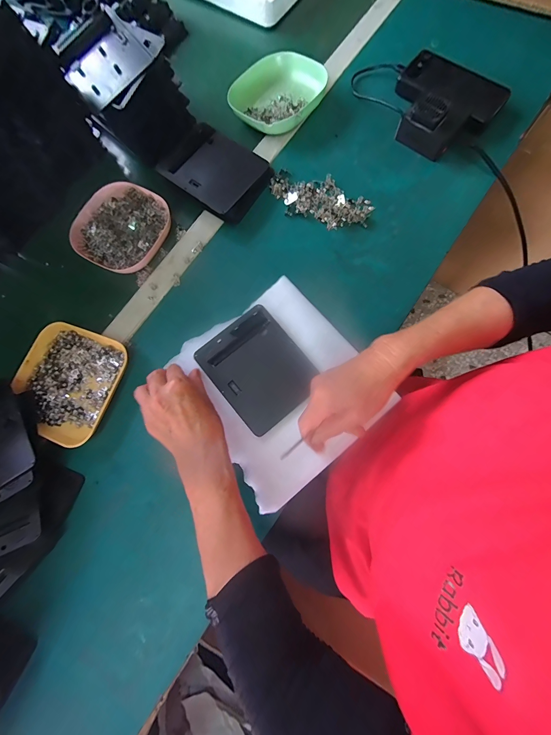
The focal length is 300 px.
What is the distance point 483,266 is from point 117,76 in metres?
1.124

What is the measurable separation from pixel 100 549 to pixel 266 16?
0.874m

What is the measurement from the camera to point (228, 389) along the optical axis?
0.375m

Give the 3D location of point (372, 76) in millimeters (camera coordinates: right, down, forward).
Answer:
(159, -479, 494)

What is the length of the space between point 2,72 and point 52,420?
42.8 centimetres

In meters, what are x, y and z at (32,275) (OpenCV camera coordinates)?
(-0.371, -0.140, 0.458)

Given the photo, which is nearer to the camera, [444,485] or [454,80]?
[444,485]

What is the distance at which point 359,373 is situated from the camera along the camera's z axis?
0.289m

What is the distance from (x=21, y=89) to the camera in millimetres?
382

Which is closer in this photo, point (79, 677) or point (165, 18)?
point (79, 677)

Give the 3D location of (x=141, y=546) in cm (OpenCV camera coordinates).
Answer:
(-16.5, 22.0, 36.8)

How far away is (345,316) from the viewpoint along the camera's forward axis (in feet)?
1.321

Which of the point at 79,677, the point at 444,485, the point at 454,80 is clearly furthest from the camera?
the point at 454,80

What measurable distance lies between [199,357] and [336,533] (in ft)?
0.963

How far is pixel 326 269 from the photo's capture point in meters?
0.424

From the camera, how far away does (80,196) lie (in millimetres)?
493

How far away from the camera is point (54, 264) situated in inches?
18.19

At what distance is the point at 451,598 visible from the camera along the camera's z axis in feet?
0.694

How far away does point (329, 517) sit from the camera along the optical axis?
0.415m

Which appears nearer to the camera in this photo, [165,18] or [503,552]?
[503,552]

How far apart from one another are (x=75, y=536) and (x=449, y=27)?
0.973m

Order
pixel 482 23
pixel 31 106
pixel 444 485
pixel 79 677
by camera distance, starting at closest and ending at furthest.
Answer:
1. pixel 444 485
2. pixel 79 677
3. pixel 31 106
4. pixel 482 23

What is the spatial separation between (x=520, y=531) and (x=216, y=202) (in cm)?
47.6
